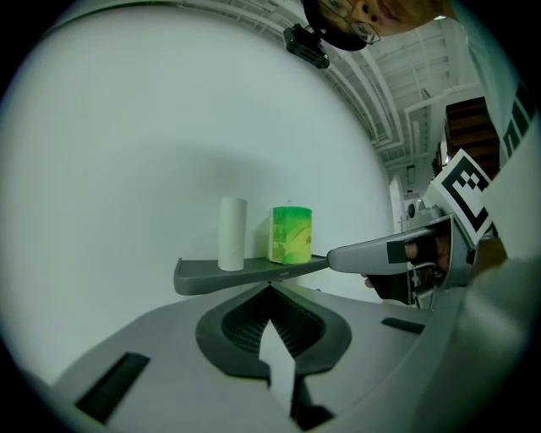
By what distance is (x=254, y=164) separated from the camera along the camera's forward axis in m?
0.278

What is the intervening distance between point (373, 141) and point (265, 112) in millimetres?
2313

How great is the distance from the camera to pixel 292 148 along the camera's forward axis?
0.362 metres

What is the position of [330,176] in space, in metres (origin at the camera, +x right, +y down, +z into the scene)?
(0.237, -0.163, 0.475)

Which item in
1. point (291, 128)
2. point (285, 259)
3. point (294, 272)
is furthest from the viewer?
point (291, 128)

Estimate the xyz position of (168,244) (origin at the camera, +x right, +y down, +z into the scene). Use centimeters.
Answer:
(-16.5, 4.5, 17.0)

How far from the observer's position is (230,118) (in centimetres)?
24.9

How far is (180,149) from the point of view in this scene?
188 mm

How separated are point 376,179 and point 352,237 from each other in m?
1.115

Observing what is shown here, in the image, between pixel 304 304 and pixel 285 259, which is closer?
pixel 304 304

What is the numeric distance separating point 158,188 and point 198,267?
0.145 m

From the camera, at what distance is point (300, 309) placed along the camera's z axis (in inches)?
2.52

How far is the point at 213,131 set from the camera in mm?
226

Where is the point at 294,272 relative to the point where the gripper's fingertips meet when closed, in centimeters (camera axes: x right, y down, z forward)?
(2.9, 3.6, 8.2)

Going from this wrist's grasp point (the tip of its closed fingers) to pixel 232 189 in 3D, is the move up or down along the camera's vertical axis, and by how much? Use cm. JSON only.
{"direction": "up", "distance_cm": 10.7}

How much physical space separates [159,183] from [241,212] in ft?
0.492

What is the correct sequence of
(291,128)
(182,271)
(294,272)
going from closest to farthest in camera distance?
(182,271) < (294,272) < (291,128)

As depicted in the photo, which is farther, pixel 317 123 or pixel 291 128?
pixel 317 123

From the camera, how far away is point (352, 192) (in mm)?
607

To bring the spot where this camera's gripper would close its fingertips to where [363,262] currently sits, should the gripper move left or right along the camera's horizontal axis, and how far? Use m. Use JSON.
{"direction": "right", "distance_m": 0.068}

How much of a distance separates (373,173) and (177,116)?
60.86 inches

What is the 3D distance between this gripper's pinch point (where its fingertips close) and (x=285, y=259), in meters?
0.110

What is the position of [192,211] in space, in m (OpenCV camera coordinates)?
(-0.136, -0.010, 0.198)

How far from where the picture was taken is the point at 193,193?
200 millimetres

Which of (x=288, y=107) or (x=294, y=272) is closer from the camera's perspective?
(x=294, y=272)

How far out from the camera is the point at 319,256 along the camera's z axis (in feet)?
0.921

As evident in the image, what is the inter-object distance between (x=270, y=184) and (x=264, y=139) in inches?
4.89
